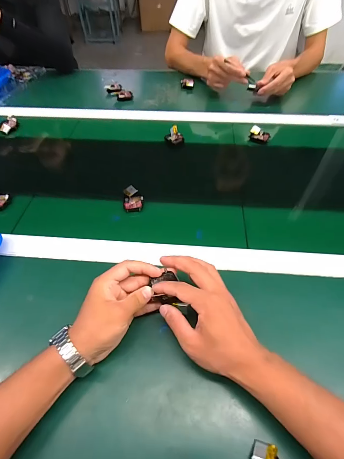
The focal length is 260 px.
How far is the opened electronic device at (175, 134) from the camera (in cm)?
62.3
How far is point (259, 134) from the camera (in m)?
0.622
